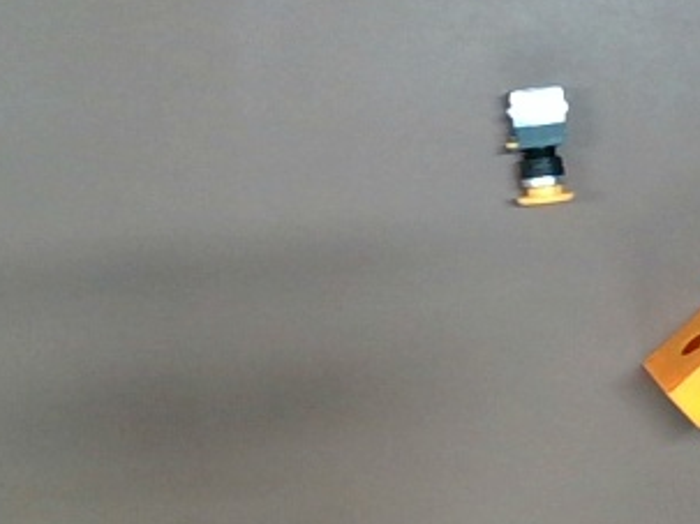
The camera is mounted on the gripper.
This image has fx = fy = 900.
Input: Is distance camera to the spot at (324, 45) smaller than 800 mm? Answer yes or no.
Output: Yes.
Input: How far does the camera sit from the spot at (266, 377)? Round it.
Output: 65 cm.
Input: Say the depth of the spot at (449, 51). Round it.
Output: 60 cm.
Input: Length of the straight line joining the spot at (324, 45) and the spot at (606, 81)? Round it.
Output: 19 cm.
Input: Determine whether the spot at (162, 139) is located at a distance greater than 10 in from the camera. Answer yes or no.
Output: Yes.
